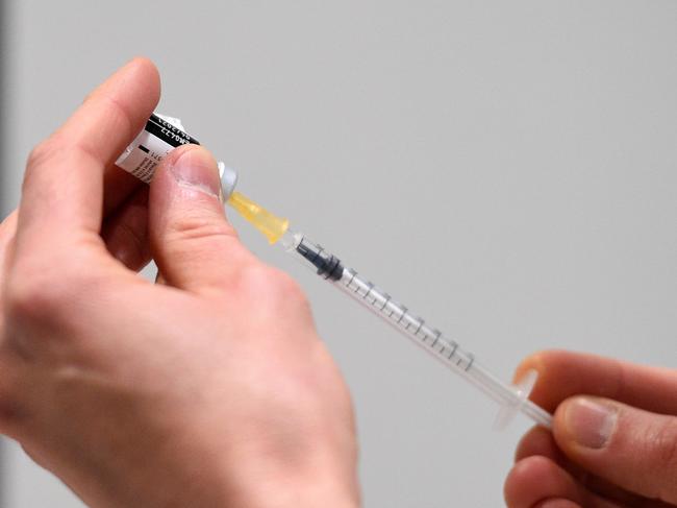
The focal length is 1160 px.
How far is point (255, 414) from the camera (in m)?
0.240
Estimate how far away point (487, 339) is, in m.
0.390
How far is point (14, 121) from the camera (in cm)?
37.1
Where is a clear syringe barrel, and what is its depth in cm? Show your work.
Pixel: (414, 327)
Endpoints: (284, 235), (551, 425)
Size in pixels = √((551 − 284)² + (425 − 235)²) = 328 px
Actual size ≈ 9.1 cm
Depth = focal length × actual size ÷ size in pixels = 1160 × 9.1 ÷ 328 = 32.2 cm
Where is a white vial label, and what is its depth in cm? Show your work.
Pixel: (153, 146)
Endpoints: (125, 170), (180, 122)
Size in pixels = √((180 − 125)² + (170 − 122)²) = 73 px
Actual size ≈ 1.8 cm
Depth = focal length × actual size ÷ size in pixels = 1160 × 1.8 ÷ 73 = 28.6 cm
